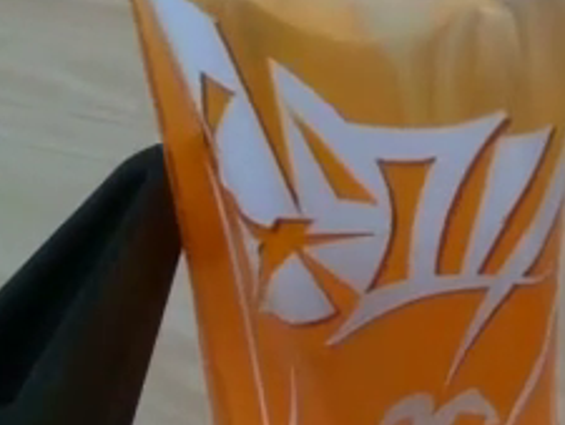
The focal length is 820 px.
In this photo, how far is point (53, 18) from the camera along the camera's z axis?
0.392m

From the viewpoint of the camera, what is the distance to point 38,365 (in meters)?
0.087

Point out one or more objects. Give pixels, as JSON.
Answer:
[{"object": "bottle", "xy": [415, 245]}]

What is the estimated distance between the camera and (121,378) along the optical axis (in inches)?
3.99

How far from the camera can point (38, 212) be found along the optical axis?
0.981 ft

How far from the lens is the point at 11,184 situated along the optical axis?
0.311 m

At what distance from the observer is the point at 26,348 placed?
9.2cm

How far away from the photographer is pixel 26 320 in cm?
9.4
